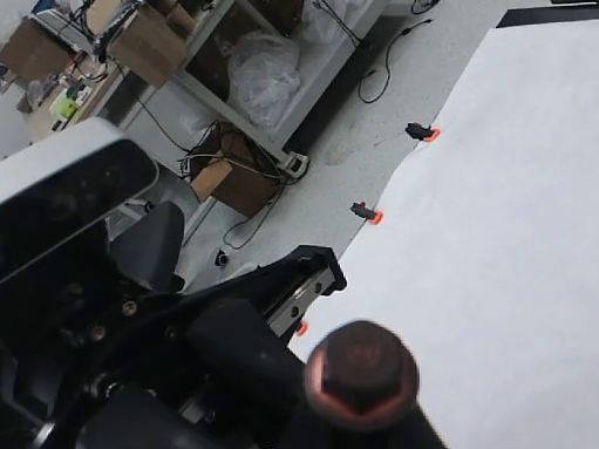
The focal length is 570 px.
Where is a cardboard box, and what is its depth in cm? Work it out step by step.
Location: (33, 55)
Endpoints: (19, 76), (51, 35)
Span in the image = √((51 − 19)² + (76 − 35)²) = 52 px
Physical span ≈ 29.3 cm
Depth = focal length × physical span ÷ span in the image = 570 × 29.3 ÷ 52 = 321.2 cm
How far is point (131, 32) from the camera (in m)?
2.12
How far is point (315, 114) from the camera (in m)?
2.88
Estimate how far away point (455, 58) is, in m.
2.30
